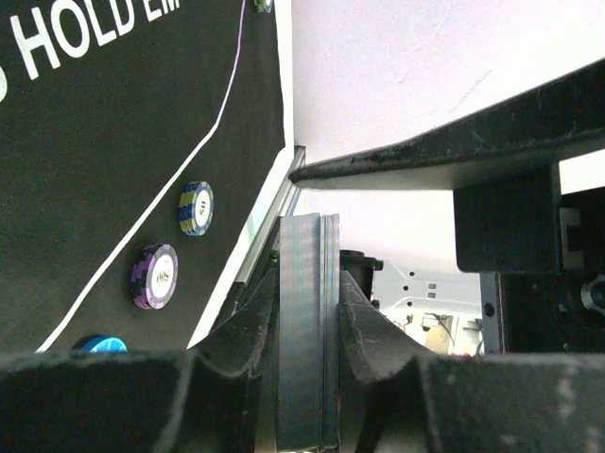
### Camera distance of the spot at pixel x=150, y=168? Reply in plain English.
Its depth is about 246 millimeters.

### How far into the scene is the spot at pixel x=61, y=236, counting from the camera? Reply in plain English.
179 millimeters or so.

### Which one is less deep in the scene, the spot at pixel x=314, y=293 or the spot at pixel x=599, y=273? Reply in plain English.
The spot at pixel x=314, y=293.

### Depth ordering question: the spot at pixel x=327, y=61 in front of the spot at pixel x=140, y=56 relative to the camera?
no

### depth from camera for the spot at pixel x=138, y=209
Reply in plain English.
The spot at pixel x=138, y=209 sits about 238 millimeters away.

